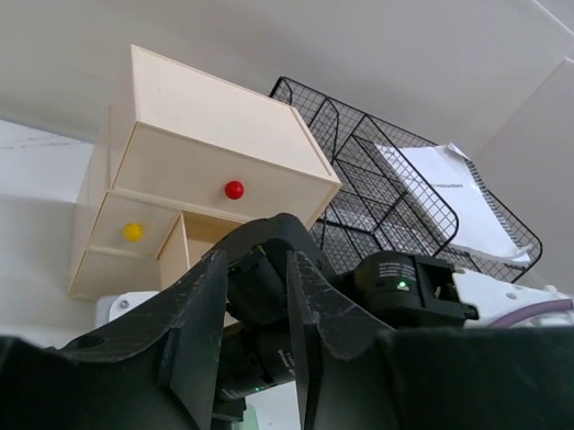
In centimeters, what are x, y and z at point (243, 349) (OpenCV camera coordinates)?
(-3.2, 9.9, 31.4)

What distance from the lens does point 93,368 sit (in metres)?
0.043

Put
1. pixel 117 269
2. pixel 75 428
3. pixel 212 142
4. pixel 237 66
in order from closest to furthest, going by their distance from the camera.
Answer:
1. pixel 75 428
2. pixel 212 142
3. pixel 117 269
4. pixel 237 66

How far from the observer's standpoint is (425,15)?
765 millimetres

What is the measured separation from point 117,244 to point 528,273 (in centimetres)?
83.3

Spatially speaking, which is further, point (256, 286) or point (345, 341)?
point (256, 286)

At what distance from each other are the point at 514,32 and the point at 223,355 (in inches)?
33.64

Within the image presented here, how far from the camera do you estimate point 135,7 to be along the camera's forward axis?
2.018 ft

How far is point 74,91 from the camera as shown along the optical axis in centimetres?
66.6

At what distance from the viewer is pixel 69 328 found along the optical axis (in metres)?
0.444

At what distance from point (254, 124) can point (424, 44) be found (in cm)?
49.0

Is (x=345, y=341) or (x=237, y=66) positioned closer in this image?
(x=345, y=341)

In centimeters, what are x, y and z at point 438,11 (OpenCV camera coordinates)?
(27.0, -36.3, 76.8)

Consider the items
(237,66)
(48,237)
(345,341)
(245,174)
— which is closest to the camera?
(345,341)

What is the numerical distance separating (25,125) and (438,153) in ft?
2.330

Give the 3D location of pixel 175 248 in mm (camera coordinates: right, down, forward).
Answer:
(-113, 34, 429)

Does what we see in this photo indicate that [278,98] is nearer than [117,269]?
No

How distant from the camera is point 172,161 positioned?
392 mm

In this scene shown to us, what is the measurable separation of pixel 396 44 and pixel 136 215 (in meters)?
0.594

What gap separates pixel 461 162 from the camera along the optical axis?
78.2cm

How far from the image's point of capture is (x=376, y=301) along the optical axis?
0.905ft

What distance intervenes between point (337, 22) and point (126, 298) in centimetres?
61.1

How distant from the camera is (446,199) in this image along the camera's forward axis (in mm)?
697
